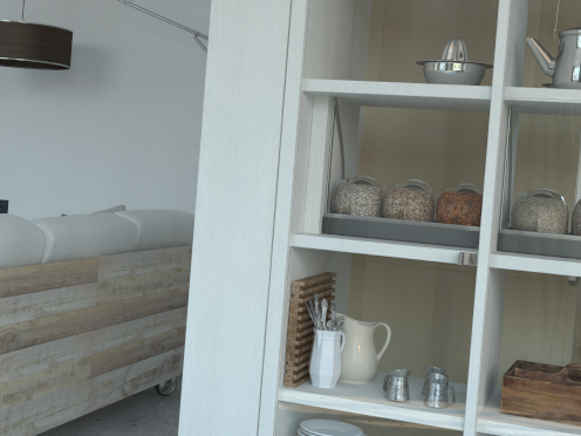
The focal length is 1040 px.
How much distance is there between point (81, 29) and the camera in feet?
16.5

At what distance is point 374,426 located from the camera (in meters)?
2.26

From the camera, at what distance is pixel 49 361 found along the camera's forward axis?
3.45 m

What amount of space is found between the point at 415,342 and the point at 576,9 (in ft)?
2.46

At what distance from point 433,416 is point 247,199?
606 millimetres

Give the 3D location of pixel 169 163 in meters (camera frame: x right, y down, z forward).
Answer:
(-0.58, -0.26, 4.90)

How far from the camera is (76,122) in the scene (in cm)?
503

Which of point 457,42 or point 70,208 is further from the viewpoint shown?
point 70,208

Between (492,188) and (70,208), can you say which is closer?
(492,188)

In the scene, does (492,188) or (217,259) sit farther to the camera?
(217,259)

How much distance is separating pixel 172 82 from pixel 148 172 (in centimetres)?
45

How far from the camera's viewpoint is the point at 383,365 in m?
2.25

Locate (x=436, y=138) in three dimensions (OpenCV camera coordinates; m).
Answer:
(0.30, -0.17, 2.21)

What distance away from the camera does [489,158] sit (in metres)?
2.16

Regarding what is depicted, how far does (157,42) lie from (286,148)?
2.77m

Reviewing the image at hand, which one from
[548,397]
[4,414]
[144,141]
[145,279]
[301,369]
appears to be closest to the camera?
[548,397]

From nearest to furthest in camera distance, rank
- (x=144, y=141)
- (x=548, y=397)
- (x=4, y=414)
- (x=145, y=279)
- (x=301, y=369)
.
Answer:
(x=548, y=397), (x=301, y=369), (x=4, y=414), (x=145, y=279), (x=144, y=141)

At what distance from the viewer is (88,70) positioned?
16.4ft

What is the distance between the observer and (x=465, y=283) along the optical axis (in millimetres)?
2197

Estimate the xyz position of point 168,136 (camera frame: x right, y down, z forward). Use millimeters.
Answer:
(-581, -387, 4895)

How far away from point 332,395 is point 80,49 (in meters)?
3.19

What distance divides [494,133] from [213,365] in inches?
31.3

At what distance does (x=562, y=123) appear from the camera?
2136 millimetres
